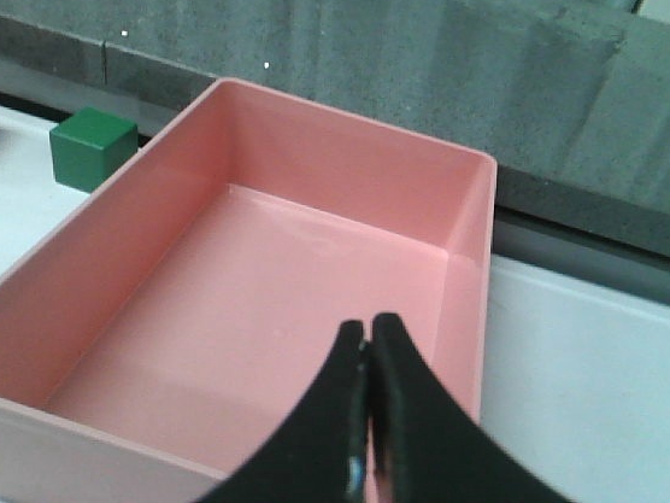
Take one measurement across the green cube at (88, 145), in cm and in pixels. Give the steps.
True size ≈ 7.1 cm
Opposite edges: (54, 176), (119, 118)
Size in pixels = sqrt((119 - 54)^2 + (176 - 118)^2) = 87 px
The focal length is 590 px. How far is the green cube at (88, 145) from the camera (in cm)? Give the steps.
Distance = focal length * true size / size in pixels = 590 * 7.1 / 87 = 48.1 cm
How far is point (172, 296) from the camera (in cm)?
42.6
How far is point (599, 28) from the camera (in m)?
0.884
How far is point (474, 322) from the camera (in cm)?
34.6
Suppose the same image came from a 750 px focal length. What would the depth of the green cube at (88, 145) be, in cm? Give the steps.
Distance = focal length * true size / size in pixels = 750 * 7.1 / 87 = 61.2 cm
